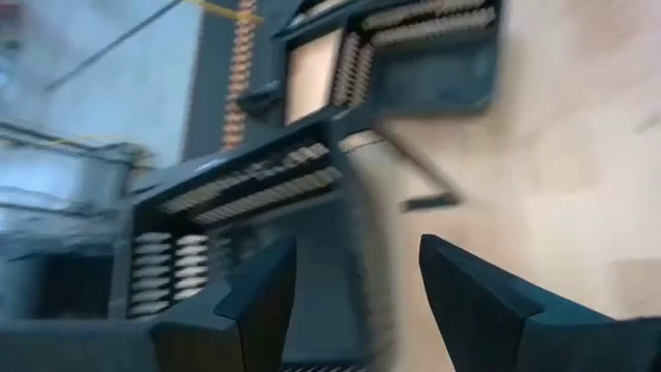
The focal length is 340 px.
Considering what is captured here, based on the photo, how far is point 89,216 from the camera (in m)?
2.07

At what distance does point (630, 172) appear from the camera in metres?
0.22

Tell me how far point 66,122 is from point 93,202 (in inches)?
53.39

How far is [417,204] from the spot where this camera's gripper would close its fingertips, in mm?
201

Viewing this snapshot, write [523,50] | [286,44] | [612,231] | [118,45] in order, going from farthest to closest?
[118,45] → [286,44] → [523,50] → [612,231]

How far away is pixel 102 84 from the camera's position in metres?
2.67

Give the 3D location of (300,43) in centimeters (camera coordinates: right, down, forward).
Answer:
(-4.2, -18.5, 42.4)

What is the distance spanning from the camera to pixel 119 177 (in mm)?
2110

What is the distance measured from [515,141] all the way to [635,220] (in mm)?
92

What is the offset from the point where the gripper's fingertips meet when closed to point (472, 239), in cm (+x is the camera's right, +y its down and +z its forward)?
(10.2, 2.1, 15.9)

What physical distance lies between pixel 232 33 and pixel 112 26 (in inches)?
66.41

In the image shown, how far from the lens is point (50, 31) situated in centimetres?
363.1

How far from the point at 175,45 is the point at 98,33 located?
1383mm

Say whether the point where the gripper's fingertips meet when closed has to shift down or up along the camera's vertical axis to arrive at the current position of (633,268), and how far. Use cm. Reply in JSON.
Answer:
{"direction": "down", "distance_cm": 3.1}

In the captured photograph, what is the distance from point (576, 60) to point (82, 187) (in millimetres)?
2619

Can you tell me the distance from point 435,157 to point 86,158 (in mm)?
2566

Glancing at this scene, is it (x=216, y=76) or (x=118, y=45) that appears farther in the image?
(x=118, y=45)

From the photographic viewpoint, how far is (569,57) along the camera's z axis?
25.4 centimetres

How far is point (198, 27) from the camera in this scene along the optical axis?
206.4 centimetres

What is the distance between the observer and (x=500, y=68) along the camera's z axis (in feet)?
0.91

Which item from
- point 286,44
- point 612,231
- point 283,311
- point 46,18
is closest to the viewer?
point 283,311

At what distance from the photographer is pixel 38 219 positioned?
2.04 meters

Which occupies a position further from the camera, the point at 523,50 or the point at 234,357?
the point at 523,50

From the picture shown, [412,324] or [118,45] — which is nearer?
[412,324]

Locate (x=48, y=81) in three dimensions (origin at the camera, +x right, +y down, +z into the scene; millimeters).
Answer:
(-2933, -1111, 3400)

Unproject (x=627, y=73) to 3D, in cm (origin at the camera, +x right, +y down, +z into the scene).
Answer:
(20.7, -8.1, 23.3)

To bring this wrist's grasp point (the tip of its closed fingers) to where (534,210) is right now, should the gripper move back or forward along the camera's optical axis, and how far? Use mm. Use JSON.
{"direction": "forward", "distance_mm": 139}
